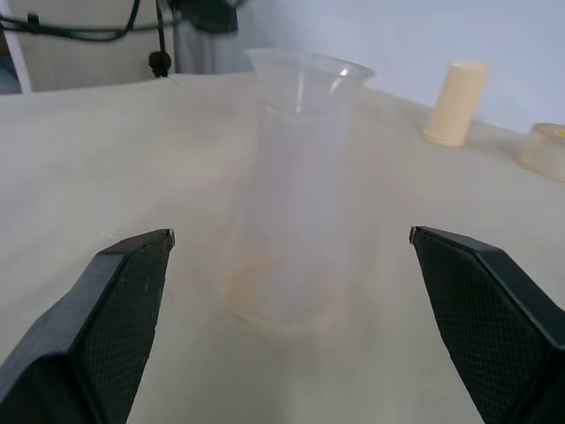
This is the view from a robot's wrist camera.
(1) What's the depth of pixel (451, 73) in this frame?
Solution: 542 millimeters.
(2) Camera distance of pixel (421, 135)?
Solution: 571 millimeters.
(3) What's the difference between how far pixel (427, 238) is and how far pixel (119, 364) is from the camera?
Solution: 28 millimeters.
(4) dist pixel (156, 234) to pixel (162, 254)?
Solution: 6 millimeters.
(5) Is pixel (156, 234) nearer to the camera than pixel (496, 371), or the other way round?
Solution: Pixel (496, 371).
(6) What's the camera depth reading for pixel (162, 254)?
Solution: 92 millimeters.
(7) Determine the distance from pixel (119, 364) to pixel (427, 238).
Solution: 79 millimeters.
